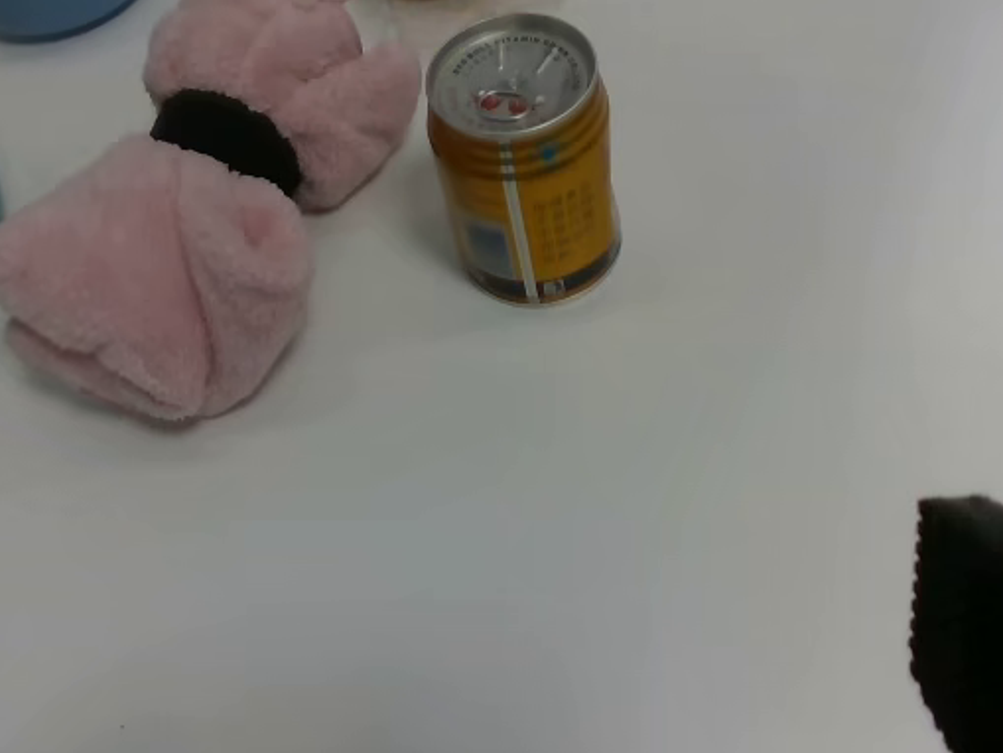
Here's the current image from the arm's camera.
- the can @ <523, 156> major axis length: 3.9 in.
- the can @ <523, 156> grip opening: 2.3 in.
